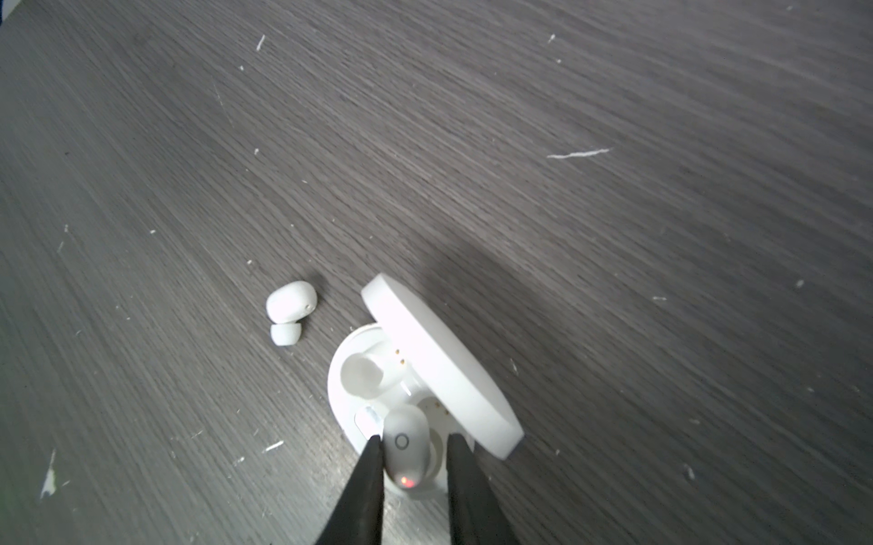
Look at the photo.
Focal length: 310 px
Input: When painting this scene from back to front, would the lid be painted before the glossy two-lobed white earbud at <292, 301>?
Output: No
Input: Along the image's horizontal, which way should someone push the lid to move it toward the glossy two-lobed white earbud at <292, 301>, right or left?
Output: Left
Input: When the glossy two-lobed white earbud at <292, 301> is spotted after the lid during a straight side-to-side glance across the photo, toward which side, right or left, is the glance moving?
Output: Left
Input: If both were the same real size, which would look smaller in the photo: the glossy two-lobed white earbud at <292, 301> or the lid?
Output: The glossy two-lobed white earbud
